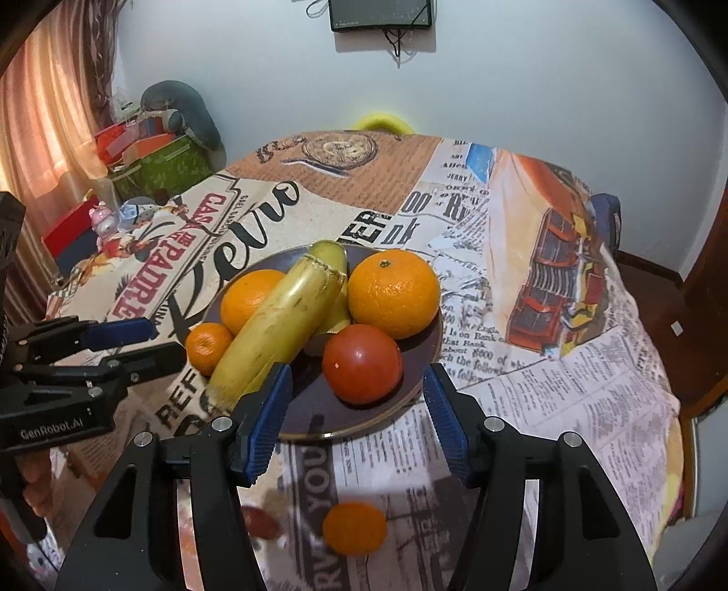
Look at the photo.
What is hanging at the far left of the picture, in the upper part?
A peach-coloured curtain

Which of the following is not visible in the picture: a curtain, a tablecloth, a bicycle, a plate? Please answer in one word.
Bicycle

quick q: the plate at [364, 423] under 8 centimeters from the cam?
no

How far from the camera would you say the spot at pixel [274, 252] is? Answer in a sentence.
It's roughly 30.4 centimeters from the lens.

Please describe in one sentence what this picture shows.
A robotic gripper is positioned in front of a plate of fruit and vegetables on a table covered with a newspaper-print cloth, with a second gripper visible at the left.

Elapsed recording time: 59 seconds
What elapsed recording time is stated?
59 seconds

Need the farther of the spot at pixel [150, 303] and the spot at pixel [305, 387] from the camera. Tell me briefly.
the spot at pixel [150, 303]

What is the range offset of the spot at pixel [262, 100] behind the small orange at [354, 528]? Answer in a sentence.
That's about 94.5 centimeters.

